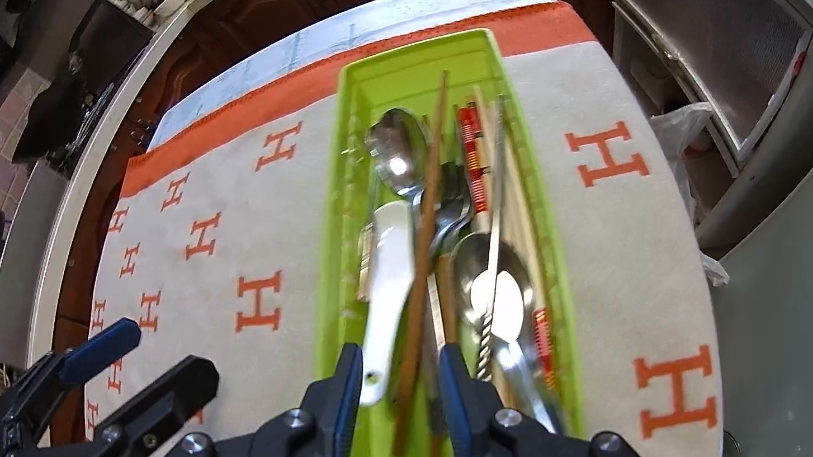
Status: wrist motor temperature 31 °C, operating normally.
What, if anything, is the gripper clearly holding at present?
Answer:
Nothing, as far as can be seen.
Of the two, the lime green utensil tray at (354,114) and the white ceramic spoon at (384,282), which one is farther back?
Answer:
The lime green utensil tray.
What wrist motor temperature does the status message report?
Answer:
31 °C
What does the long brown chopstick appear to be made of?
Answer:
The long brown chopstick appears to be made of wood.
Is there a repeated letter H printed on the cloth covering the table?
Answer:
Yes, there is.
